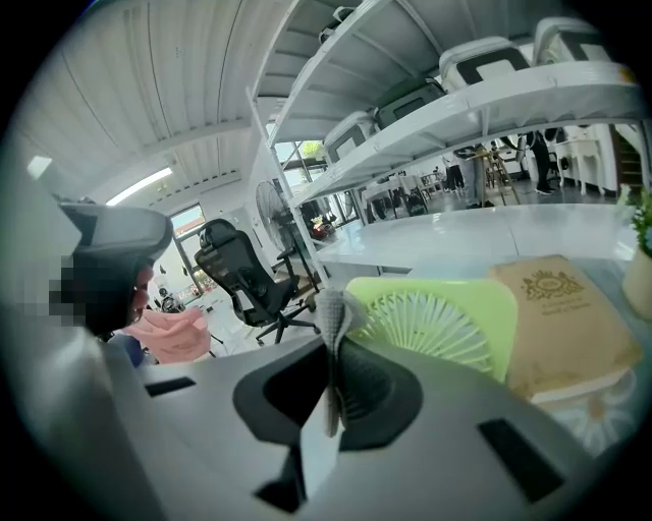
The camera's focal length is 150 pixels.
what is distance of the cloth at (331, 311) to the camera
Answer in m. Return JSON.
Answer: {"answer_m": 0.10}
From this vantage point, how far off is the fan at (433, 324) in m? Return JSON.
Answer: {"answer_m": 0.09}
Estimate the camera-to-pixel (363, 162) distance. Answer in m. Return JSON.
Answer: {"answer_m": 0.45}
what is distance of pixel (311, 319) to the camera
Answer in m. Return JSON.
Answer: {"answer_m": 1.54}
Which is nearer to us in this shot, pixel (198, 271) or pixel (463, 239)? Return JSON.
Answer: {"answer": "pixel (463, 239)"}
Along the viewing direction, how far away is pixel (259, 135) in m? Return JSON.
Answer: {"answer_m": 2.08}
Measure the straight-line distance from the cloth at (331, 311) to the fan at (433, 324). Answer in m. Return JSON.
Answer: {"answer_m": 0.07}
